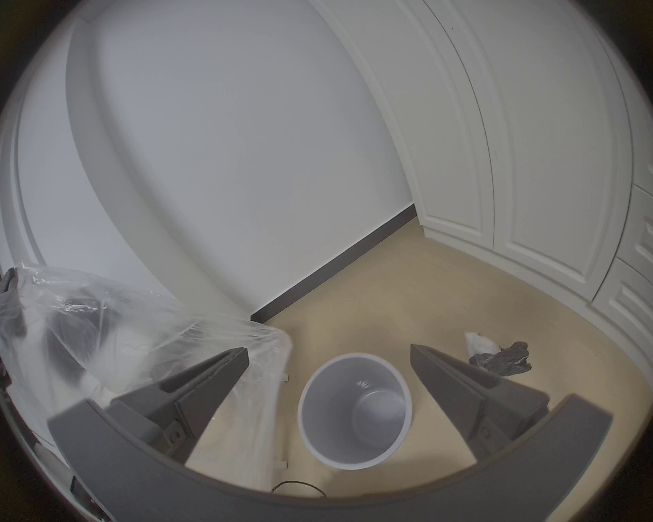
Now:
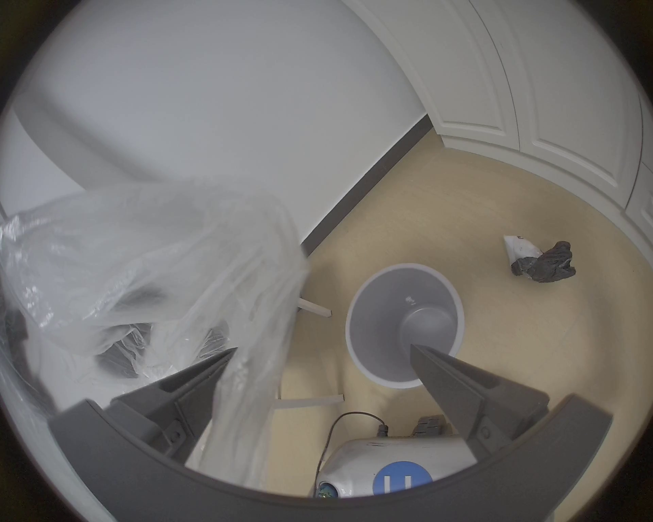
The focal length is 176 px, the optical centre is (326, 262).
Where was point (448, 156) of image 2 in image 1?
[426, 245]
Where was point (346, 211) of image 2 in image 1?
[323, 279]
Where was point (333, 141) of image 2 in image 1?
[325, 213]
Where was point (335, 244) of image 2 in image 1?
[306, 309]
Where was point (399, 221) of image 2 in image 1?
[370, 301]
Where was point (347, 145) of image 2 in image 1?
[337, 219]
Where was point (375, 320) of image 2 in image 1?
[329, 398]
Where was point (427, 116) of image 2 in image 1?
[413, 206]
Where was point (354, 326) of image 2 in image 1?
[306, 402]
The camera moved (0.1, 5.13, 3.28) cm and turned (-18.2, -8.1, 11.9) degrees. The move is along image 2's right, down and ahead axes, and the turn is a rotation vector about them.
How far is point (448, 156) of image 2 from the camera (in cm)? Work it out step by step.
Same point in image 1: (426, 245)
Lens distortion: too large to triangulate
Depth by eye ≈ 63.8 cm
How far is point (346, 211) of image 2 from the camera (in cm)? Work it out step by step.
Same point in image 1: (323, 279)
Lens distortion: small
With the camera's turn undone = (323, 279) rotated by (18.2, 8.1, -11.9) degrees = (346, 220)
Shift in y = 220 − 211 = 9 px, too small to triangulate
Depth by eye ≈ 96.3 cm
